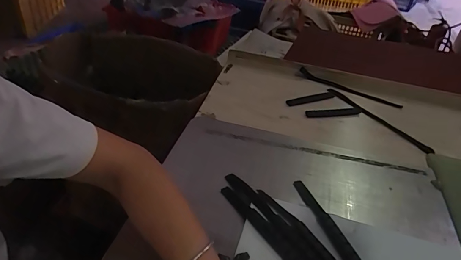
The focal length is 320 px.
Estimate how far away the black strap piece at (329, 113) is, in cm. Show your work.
Opposite edges: (305, 114), (361, 111)
Physical size ≈ 11.4 cm
Size in the image = √((361 − 305)² + (114 − 111)²) = 56 px
Depth = focal length × physical size ÷ size in the image = 320 × 11.4 ÷ 56 = 65.1 cm
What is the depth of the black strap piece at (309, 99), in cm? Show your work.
Opposite edges: (286, 103), (333, 94)
Physical size ≈ 10.2 cm
Size in the image = √((333 − 286)² + (103 − 94)²) = 48 px
Depth = focal length × physical size ÷ size in the image = 320 × 10.2 ÷ 48 = 68.0 cm
